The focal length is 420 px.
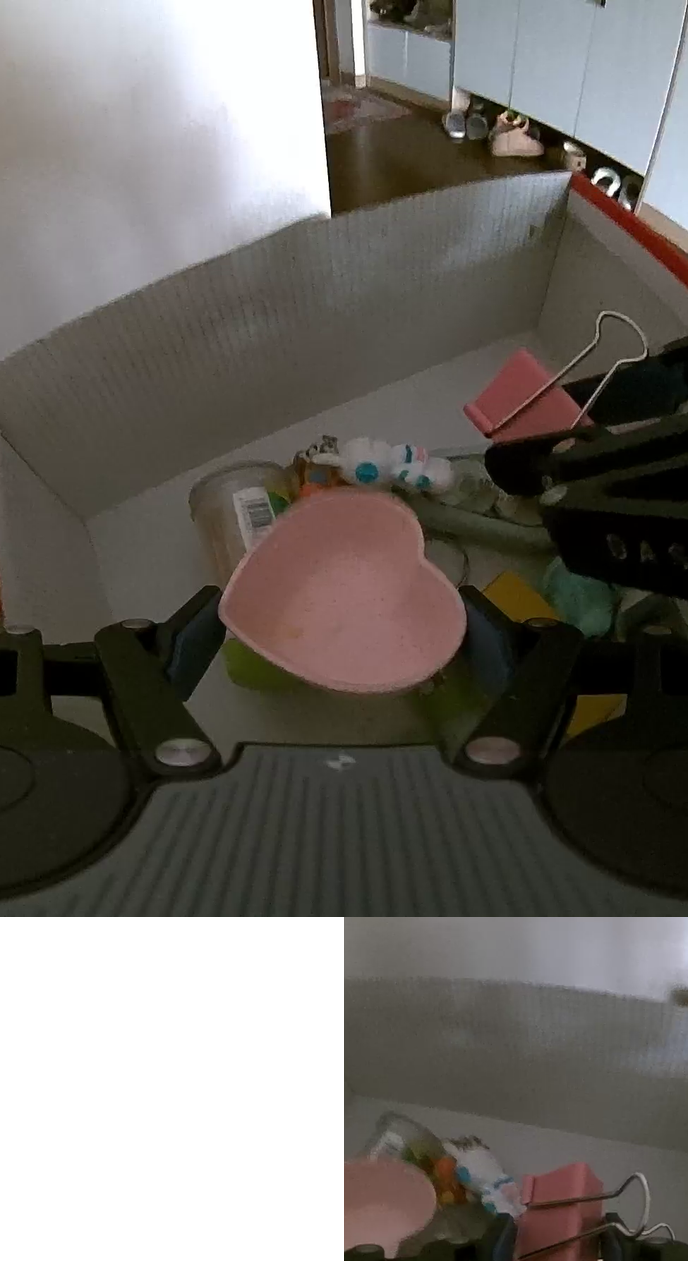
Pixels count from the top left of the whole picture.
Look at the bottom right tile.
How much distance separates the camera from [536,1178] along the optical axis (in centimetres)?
15.9

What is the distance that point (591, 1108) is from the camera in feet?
0.75

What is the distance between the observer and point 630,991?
3.467ft

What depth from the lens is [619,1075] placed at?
203 millimetres

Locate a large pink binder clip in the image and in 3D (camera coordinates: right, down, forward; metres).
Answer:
[562,1225], at (0.016, 0.047, 0.137)

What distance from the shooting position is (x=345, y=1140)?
0.881ft

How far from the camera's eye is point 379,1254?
0.09 meters

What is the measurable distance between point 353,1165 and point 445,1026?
85 mm

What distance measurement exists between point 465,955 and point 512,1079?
2.918 ft

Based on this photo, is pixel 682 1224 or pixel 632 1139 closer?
pixel 682 1224

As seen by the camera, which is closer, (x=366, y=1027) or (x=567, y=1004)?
(x=567, y=1004)

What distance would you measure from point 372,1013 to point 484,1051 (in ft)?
0.22

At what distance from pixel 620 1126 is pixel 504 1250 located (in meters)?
0.13

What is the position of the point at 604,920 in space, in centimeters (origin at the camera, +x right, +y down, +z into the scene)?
(19.8, -40.0, 91.1)

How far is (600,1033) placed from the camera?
0.19 meters

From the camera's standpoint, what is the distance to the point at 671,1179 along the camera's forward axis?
22.2cm

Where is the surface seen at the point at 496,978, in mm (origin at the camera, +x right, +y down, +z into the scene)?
(-56, -292, 1086)

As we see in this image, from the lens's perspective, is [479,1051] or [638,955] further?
[638,955]
